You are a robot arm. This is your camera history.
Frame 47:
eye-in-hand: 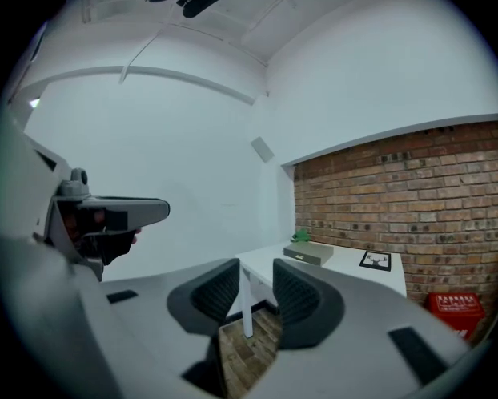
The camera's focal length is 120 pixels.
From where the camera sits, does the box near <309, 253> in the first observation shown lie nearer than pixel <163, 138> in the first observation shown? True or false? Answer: true
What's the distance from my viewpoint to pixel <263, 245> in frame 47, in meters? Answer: 1.05
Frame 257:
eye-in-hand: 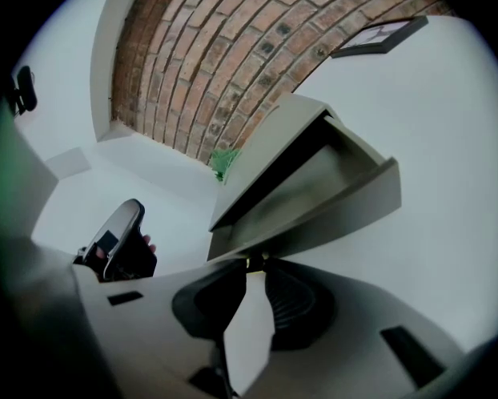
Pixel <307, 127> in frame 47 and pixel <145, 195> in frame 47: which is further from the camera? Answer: pixel <307, 127> in frame 47
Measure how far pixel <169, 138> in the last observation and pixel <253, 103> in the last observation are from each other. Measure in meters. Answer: 0.39
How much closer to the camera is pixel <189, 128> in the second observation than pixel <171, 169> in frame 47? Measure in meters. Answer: 0.31
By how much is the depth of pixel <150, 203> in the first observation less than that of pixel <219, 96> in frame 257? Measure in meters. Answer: 0.21
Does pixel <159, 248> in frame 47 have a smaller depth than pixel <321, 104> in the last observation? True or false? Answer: false
